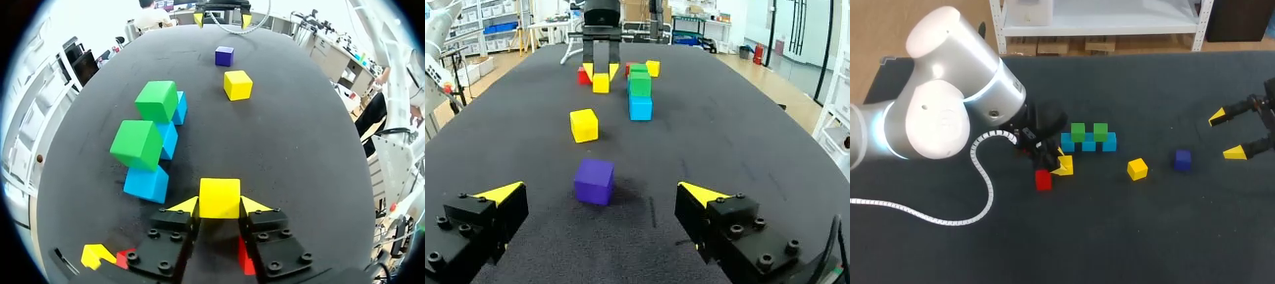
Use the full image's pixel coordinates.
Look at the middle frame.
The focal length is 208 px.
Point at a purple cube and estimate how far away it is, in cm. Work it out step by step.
Location: (595, 180)
Edges: (574, 180), (612, 184)
Span in the image = √((612 − 574)² + (184 − 180)²) = 38 px
Physical span ≈ 3.3 cm
Depth = focal length × physical span / span in the image = 208 × 3.3 / 38 = 18.1 cm
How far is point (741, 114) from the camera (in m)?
0.322
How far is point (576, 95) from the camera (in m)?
0.390
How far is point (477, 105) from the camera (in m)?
0.358
